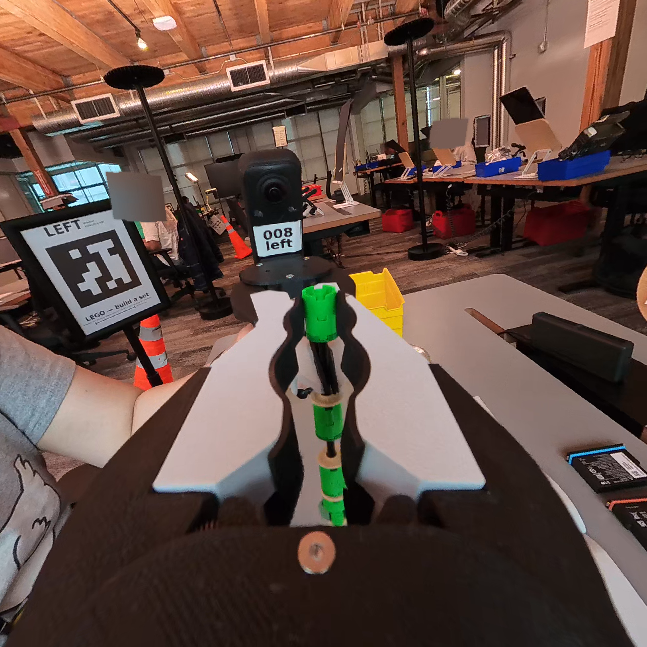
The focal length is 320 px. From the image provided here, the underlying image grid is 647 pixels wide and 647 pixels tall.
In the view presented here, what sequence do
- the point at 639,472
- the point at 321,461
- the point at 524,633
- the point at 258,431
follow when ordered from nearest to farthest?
the point at 524,633 < the point at 258,431 < the point at 321,461 < the point at 639,472

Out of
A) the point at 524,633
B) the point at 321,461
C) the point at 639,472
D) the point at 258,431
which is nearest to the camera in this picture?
the point at 524,633

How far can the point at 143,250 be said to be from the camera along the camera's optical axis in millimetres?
862

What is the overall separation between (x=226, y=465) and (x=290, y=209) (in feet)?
0.723

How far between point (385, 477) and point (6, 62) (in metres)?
7.154

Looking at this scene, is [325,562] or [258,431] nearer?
[325,562]

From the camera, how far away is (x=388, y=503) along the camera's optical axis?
0.059 metres

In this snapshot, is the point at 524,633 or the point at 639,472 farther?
the point at 639,472

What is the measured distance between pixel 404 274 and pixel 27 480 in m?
3.022

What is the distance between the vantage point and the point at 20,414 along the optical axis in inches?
13.23

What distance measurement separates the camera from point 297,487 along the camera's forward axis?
370 millimetres

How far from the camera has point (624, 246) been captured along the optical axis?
6.057ft

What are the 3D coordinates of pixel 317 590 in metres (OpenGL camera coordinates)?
(-0.001, -0.038, -0.045)

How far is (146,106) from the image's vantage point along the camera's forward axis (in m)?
2.420

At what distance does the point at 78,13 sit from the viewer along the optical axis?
4094 mm

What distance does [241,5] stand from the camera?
4617 millimetres

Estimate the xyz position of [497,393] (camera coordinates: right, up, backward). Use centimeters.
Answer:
(24.6, -9.9, -45.2)

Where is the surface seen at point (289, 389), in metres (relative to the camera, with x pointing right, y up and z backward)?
(-0.059, -0.114, -0.551)

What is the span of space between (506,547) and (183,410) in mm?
73

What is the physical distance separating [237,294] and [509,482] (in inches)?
7.86

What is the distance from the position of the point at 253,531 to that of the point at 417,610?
2.7 cm

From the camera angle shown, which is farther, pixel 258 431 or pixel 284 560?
pixel 258 431

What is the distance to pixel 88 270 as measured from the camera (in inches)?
30.76
